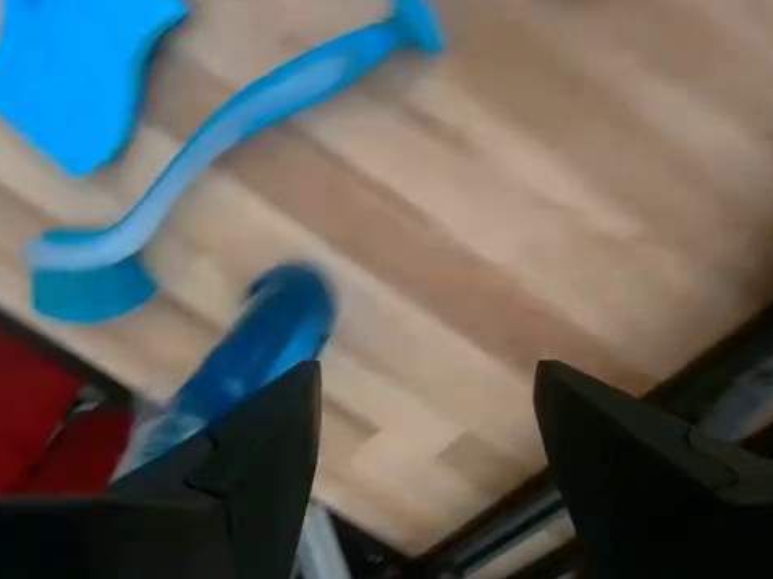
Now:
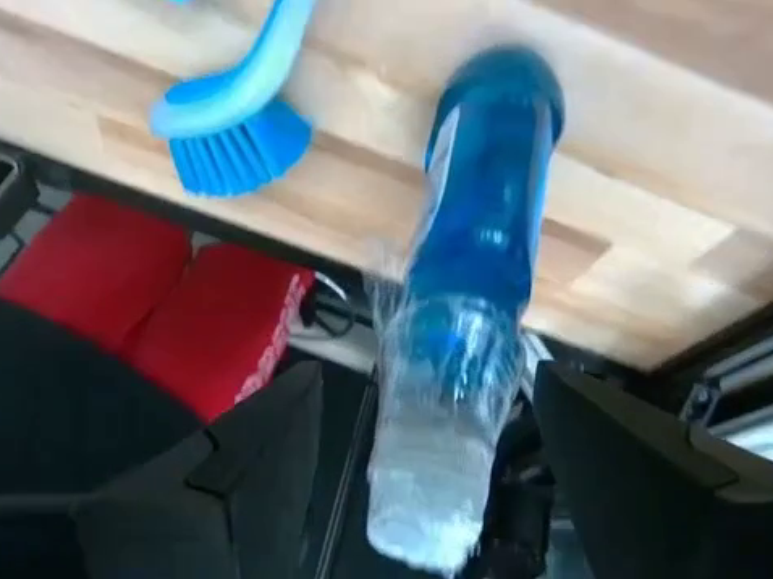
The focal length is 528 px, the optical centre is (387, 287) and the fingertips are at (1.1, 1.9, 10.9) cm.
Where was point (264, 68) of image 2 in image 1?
[125, 236]
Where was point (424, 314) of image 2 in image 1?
[164, 422]
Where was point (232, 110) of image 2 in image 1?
[92, 258]
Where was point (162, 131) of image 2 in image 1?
[29, 260]
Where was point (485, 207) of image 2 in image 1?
[240, 362]
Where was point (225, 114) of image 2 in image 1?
[86, 259]
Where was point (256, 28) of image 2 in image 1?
[127, 208]
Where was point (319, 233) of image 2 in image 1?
[132, 364]
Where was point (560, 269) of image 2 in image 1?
[341, 446]
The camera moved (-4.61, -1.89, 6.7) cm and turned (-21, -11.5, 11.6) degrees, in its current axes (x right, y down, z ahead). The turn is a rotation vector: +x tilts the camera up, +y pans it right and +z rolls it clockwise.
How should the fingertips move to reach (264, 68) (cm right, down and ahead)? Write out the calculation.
Match in image 1: (125, 236)
Lens distortion: small
Corrected for the turn = (125, 236) rotated by (21, 11.5, -11.6) degrees = (206, 84)
Disparity in x = 206 - 264 = -58 px
Pixels from centre = 206 - 387 = -181 px
Depth = (focal length × move right - pixels from centre × move ahead) / disparity = (528 × (-4.61) - (-181) × 6.7) / (-58) = (-2434.08 - (-1212.7)) / (-58) = -1221.38 / (-58) = 21.1 cm
Right of the camera = (x - centre x) × depth / focal length = (264 - 387) × 21.1 / 528 = -4.9 cm
Down from the camera = (y - centre y) × depth / focal length = (68 - 287) × 21.1 / 528 = -8.8 cm
Offset = (right, down, depth) - fingertips = (-4.9, -8.8, 21.1) - (1.1, 1.9, 10.9) = (-6.0, -10.7, 10.2) cm
Between the fingers? no
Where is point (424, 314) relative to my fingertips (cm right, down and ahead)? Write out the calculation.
Match in image 1: (164, 422)
Lens distortion: small
Corrected for the turn = (164, 422) rotated by (21, 11.5, -11.6) degrees = (296, 252)
Disparity in x = 296 - 424 = -128 px
Pixels from centre = 296 - 387 = -91 px
Depth = (focal length × move right - pixels from centre × move ahead) / disparity = (528 × (-4.61) - (-91) × 6.7) / (-128) = (-2434.08 - (-609.7)) / (-128) = -1824.38 / (-128) = 14.3 cm
Right of the camera = (x - centre x) × depth / focal length = (424 - 387) × 14.3 / 528 = 1.0 cm
Down from the camera = (y - centre y) × depth / focal length = (314 - 287) × 14.3 / 528 = 0.7 cm
Offset = (right, down, depth) - fingertips = (1.0, 0.7, 14.3) - (1.1, 1.9, 10.9) = (-0.1, -1.2, 3.4) cm
Between the fingers? no
